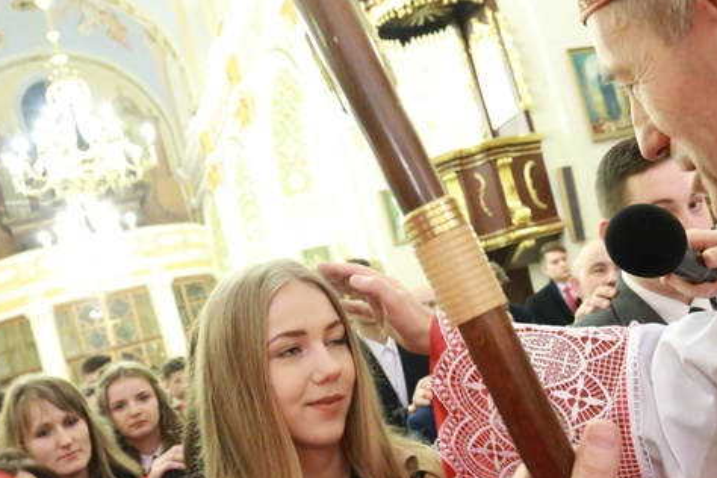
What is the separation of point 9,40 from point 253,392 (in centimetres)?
2034

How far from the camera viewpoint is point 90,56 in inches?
815

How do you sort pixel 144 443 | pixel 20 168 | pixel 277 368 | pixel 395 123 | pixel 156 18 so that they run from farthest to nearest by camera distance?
pixel 156 18, pixel 20 168, pixel 144 443, pixel 277 368, pixel 395 123

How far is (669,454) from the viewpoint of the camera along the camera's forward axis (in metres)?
1.35

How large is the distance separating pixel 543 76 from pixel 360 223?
260 cm

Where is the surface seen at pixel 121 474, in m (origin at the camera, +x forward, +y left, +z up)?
(3.90, 1.06, -1.06)

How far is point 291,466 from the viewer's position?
1.95m

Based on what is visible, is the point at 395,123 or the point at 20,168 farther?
the point at 20,168

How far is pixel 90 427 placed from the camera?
3836 mm

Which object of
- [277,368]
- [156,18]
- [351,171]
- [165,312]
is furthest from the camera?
[165,312]

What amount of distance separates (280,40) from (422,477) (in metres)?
8.48

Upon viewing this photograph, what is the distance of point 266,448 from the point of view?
6.49 feet

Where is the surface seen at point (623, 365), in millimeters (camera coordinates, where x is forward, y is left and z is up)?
(1425, -453, -215)

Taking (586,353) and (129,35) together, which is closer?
(586,353)

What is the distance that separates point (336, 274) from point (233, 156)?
1263cm

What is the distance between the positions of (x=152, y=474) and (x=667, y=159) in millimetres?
2054

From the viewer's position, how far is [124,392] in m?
4.53

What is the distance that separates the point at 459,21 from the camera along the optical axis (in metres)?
7.76

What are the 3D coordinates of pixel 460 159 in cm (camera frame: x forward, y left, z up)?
(714, -85, 66)

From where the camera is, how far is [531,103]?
7369 millimetres

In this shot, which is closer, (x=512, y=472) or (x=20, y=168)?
(x=512, y=472)

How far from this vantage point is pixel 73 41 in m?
20.2

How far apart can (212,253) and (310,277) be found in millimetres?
19223
